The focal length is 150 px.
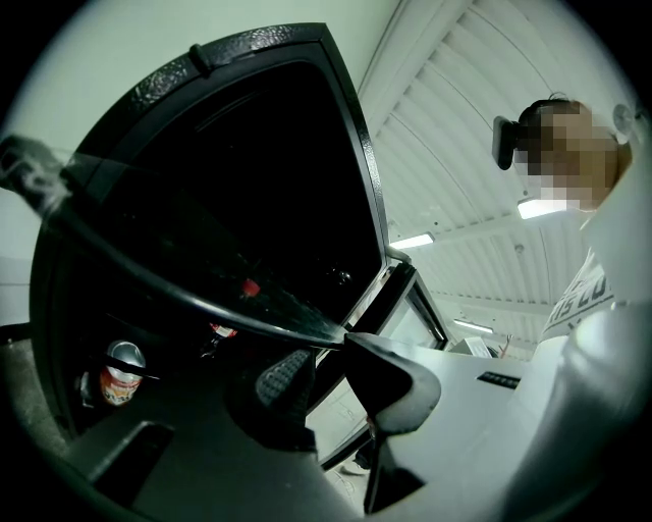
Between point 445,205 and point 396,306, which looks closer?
point 396,306

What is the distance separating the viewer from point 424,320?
348 mm

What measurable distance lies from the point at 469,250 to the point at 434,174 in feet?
4.374

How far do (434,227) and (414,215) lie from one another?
0.383 m

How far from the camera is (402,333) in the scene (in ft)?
1.093

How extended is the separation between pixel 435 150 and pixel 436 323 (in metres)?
1.880

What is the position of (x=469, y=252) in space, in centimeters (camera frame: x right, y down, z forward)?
(224.7, -12.7, 192.5)

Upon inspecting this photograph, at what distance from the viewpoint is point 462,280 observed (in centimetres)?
249.5

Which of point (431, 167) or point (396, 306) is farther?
point (431, 167)

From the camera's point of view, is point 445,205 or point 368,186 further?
point 445,205

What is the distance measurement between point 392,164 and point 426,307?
7.170 feet

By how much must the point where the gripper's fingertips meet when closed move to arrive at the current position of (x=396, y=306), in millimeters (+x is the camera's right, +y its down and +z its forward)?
(117, 29, 146)

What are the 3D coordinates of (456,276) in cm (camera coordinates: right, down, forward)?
(259.5, 33.0, 253.6)

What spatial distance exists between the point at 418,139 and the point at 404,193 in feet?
2.807

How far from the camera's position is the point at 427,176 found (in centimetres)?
160.0

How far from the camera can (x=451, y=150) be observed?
1128 mm

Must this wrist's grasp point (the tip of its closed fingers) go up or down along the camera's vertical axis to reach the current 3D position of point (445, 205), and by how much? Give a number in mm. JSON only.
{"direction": "up", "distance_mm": 791}

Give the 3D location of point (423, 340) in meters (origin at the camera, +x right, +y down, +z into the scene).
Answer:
(0.278, 0.231, 0.374)

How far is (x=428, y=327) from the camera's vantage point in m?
0.366

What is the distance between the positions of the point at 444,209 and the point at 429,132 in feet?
3.428

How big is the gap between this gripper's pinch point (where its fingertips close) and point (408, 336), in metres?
0.339

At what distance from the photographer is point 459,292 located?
2.779 meters

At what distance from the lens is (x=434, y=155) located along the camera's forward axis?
1.316m

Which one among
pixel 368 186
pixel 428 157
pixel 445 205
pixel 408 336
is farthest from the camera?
pixel 445 205

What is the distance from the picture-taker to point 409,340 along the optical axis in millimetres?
348

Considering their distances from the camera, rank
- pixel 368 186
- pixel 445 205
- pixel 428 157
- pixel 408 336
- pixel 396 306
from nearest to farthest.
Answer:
pixel 368 186 → pixel 396 306 → pixel 408 336 → pixel 428 157 → pixel 445 205
